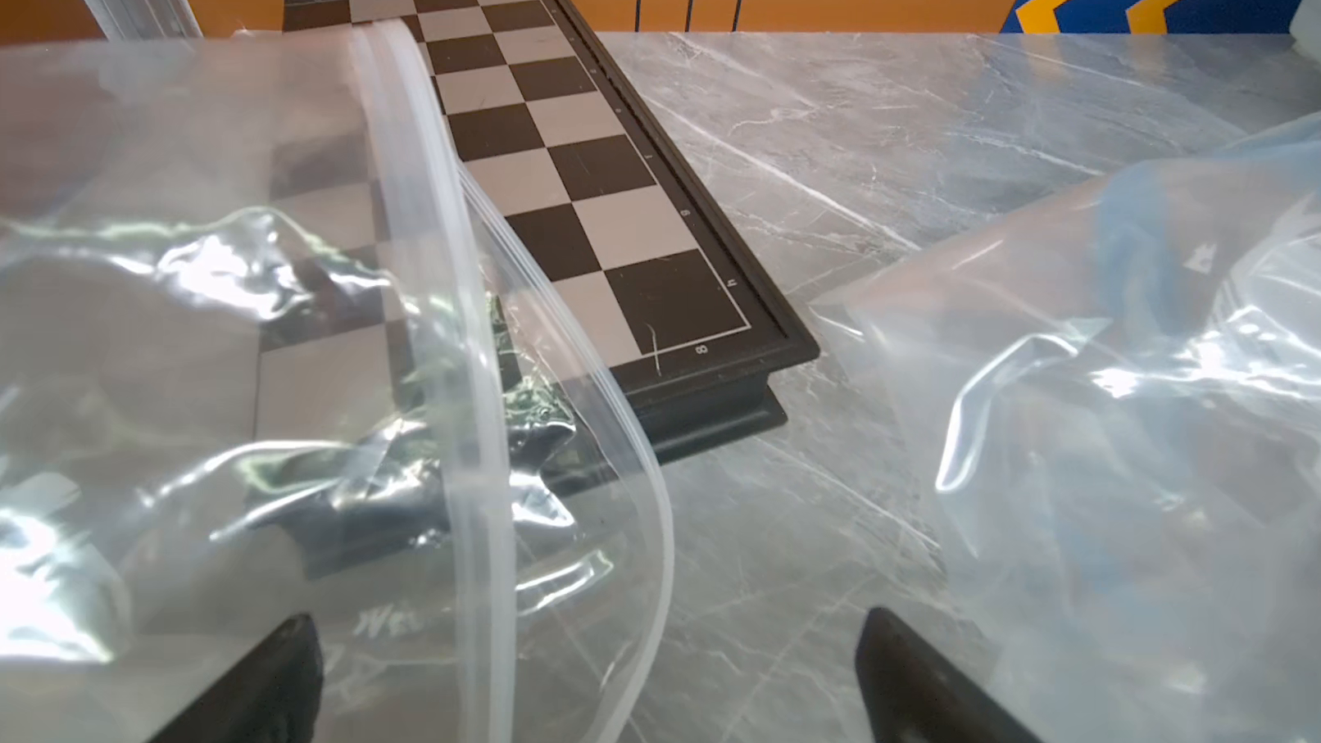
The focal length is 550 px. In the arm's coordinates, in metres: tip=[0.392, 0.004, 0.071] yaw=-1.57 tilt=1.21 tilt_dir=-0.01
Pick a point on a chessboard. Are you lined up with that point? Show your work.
Chessboard: pixel (570, 171)
Where the gripper would land if lowered vertically: (588, 712)
Error right in the picture ≈ -0.007 m
Error up in the picture ≈ 0.163 m
Picture right, in the arm's axes = (cos(yaw), sin(yaw)) = (cos(-1.57), sin(-1.57)) = (0.001, -1.000)
Picture up, in the arm's axes = (-sin(yaw), cos(yaw)) = (1.000, 0.001)
Move = error right × picture right + error up × picture up = -0.007 × (0.001, -1.000) + 0.163 × (1.000, 0.001) = (0.163, 0.007) m
Target = tip + move = (0.392, 0.004) + (0.163, 0.007) = (0.555, 0.011) m
Distance to move = √(0.163² + 0.007²) = 0.163 m
Lined up (within 0.02 m)? 0.163 ≥ 0.02, so no
